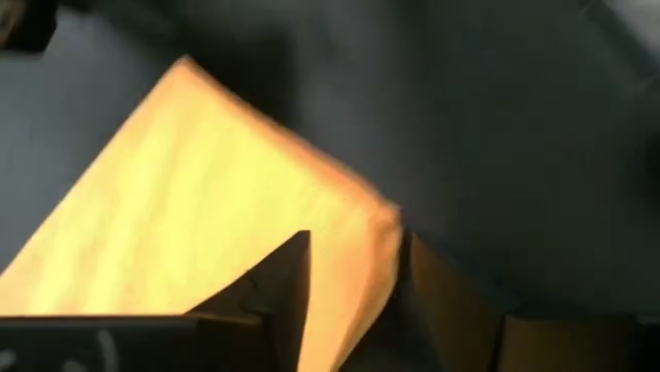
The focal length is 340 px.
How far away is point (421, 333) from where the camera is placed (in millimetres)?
136

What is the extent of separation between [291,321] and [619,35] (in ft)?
0.594

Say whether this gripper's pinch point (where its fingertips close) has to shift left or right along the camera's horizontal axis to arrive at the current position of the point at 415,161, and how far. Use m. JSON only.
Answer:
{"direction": "right", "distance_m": 0.030}

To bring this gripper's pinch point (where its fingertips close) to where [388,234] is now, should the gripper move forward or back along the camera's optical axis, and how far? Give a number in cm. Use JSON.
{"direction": "forward", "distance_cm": 4.2}

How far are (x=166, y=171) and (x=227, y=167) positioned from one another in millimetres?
43

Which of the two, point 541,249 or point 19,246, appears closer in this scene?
point 541,249

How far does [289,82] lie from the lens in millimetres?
202

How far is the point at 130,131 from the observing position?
0.221m

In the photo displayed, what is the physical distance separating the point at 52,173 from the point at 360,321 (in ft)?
0.821

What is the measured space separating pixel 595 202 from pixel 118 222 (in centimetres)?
24.8

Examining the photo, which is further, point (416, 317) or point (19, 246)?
point (19, 246)

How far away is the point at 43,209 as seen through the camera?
234 millimetres

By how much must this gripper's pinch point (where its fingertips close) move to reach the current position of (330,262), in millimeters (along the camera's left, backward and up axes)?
(11, -46, -15)

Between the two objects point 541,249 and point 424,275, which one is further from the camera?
point 541,249

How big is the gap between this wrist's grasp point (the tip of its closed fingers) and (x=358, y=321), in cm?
5.2

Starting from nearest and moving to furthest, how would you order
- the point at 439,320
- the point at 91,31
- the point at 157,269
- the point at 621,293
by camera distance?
the point at 439,320 < the point at 621,293 < the point at 157,269 < the point at 91,31

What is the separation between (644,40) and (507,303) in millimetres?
153

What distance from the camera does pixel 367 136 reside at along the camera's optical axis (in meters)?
0.173

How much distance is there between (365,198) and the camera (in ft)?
0.527

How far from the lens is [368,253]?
151 millimetres

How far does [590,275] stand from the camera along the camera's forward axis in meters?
0.124

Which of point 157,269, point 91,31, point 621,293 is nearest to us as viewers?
point 621,293

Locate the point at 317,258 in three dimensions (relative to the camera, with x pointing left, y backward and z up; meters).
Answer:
(0.007, -0.159, -0.033)

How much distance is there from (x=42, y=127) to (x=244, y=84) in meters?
0.185

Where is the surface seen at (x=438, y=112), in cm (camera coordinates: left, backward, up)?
(-5.3, -16.5, 3.8)

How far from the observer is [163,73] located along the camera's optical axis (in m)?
0.236

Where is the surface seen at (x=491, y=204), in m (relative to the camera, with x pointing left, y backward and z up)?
(-0.068, -0.143, -0.006)
